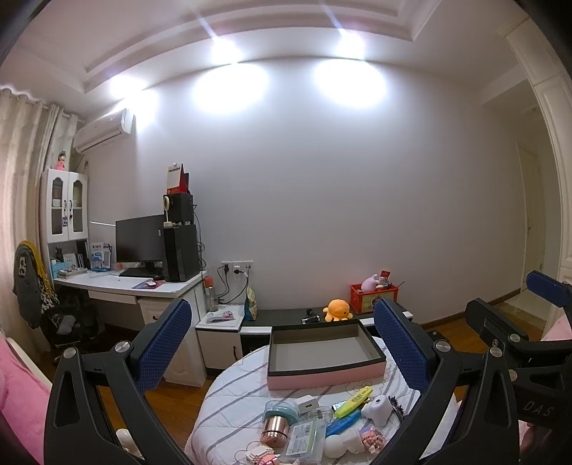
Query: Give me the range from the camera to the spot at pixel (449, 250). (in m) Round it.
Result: ~1.6 metres.
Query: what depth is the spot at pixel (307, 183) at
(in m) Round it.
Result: ~1.6 metres.
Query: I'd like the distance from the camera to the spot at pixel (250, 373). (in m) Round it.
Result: ~0.5 metres.
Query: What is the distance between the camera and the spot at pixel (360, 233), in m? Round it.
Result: ~1.6 metres.
